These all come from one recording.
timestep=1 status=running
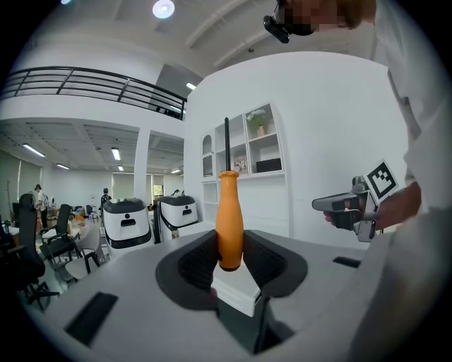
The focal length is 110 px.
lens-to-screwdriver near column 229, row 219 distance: 10.2cm
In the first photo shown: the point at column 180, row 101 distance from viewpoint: 237.6cm
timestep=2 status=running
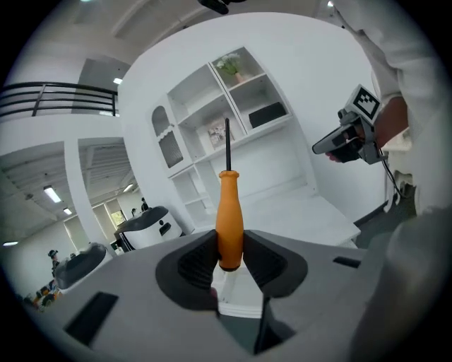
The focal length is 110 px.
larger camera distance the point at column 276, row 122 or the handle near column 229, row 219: The point at column 276, row 122
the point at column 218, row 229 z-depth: 10.2cm
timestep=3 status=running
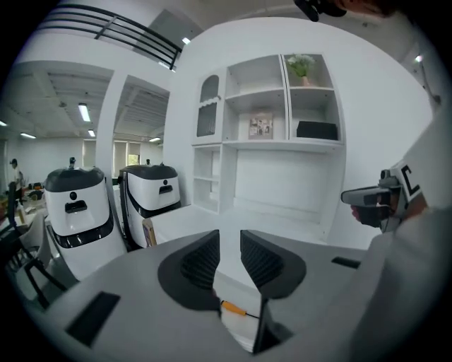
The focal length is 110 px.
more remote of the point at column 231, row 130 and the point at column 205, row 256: The point at column 231, row 130
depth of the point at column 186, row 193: 123.6cm
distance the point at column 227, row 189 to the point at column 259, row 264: 72.9cm
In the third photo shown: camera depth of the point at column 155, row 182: 86.4cm
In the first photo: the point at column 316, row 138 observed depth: 71.9cm
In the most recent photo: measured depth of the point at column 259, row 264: 7.3cm
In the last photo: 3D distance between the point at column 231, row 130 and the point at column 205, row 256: 80.3cm
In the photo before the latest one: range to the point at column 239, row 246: 10.0cm
